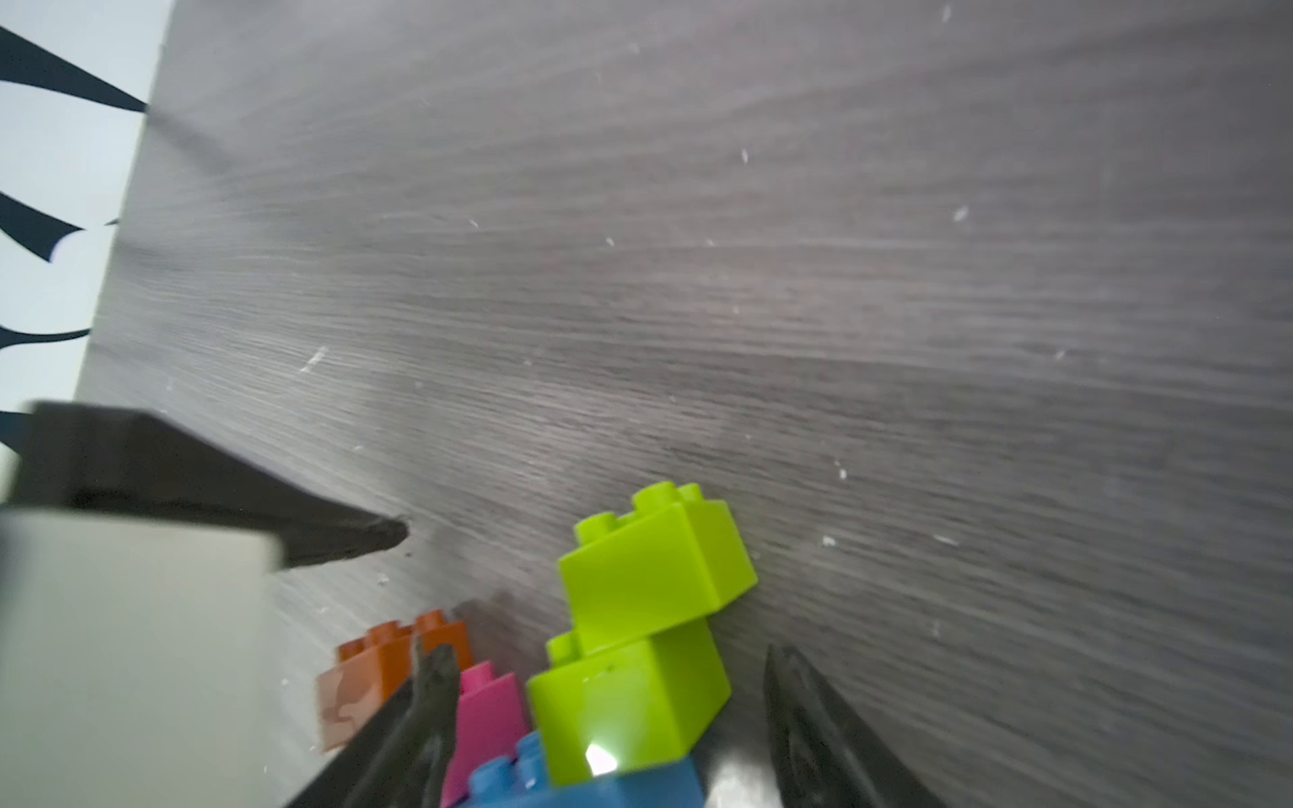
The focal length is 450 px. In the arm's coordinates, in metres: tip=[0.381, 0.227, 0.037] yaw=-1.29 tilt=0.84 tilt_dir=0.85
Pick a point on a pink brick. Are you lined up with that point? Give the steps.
Pink brick: pixel (491, 725)
Going straight down, the gripper lands at: (632, 664)
Gap right in the image ≈ -0.046 m
Gap up in the image ≈ -0.022 m
Image right, in the arm's axes = (cos(yaw), sin(yaw)) = (cos(-1.29), sin(-1.29)) = (0.277, -0.961)
Image up, in the arm's axes = (-sin(yaw), cos(yaw)) = (0.961, 0.277)
Move = gap right × image right + gap up × image up = -0.046 × (0.277, -0.961) + (-0.022) × (0.961, 0.277) = (-0.034, 0.038) m
New position = tip + move = (0.381, 0.227) + (-0.034, 0.038) = (0.347, 0.265) m
Length of the move = √((-0.034)² + 0.038²) = 0.051 m
Lined up (within 0.02 m)? 0.051 ≥ 0.02, so no
